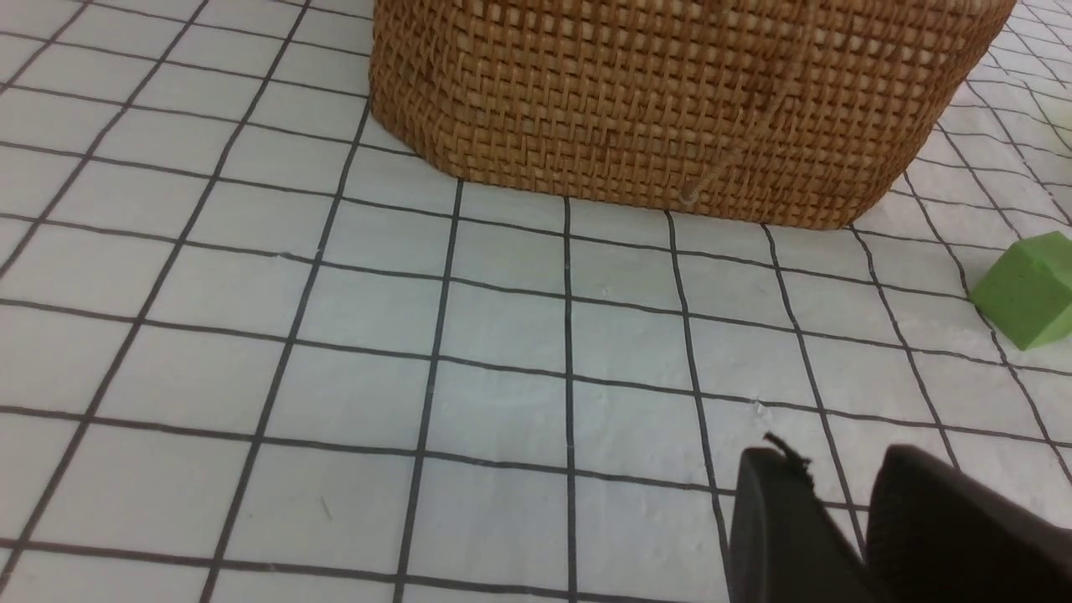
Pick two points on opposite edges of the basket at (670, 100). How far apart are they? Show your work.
True span ≈ 25.4 cm
Opposite edges: (372, 114), (941, 114)
Apparent span = 941 - 372 = 569 px
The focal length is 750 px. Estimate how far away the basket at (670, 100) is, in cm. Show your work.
Distance = focal length * true span / apparent span = 750 * 25.4 / 569 = 33.5 cm
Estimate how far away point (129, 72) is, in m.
0.341
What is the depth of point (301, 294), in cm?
26.8
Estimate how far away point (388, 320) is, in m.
0.268
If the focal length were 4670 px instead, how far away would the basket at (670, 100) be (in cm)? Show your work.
Distance = focal length * true span / apparent span = 4670 * 25.4 / 569 = 208.5 cm
